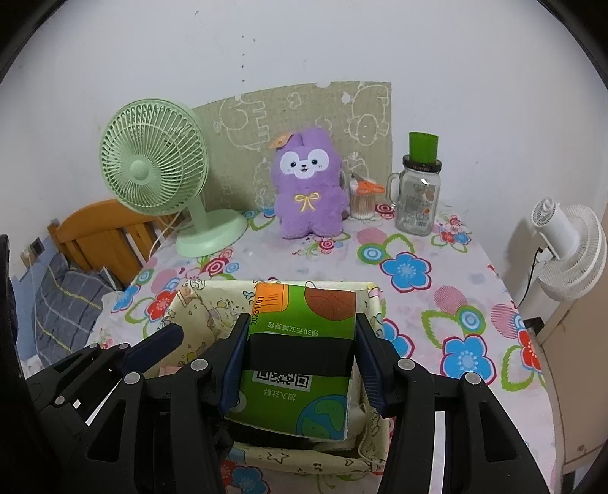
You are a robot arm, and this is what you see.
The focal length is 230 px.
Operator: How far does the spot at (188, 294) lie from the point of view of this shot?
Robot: That's 22.3 cm.
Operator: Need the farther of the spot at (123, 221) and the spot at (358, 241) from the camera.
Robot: I think the spot at (123, 221).
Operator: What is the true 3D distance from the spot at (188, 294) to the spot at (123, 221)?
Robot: 61.7 cm or so.
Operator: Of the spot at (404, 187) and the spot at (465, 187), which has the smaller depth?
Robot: The spot at (404, 187) sits closer.
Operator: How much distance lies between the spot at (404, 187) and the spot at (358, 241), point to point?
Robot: Around 12.8 cm, point to point.
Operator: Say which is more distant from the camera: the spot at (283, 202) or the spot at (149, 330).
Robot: Farther: the spot at (283, 202)
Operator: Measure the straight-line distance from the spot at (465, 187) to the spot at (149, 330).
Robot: Around 73.1 cm.
